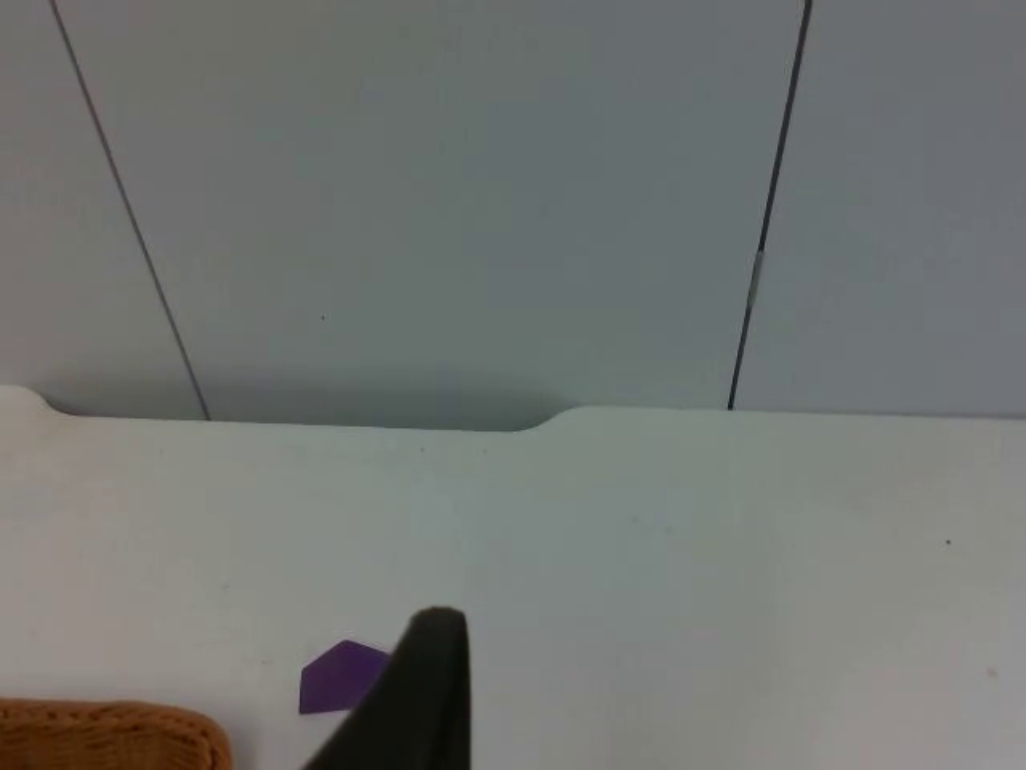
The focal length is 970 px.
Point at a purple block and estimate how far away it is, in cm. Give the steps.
Position in the image: (343, 674)
Edges: (344, 640), (344, 709)
Size in pixels = 709 − 640 = 69 px
Actual size ≈ 4.3 cm
Depth = focal length × actual size / size in pixels = 970 × 4.3 / 69 = 60.4 cm
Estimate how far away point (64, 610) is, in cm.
62.2
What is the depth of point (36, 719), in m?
0.498
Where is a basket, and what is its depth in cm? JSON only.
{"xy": [44, 733], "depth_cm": 50.1}
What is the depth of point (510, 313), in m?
0.679
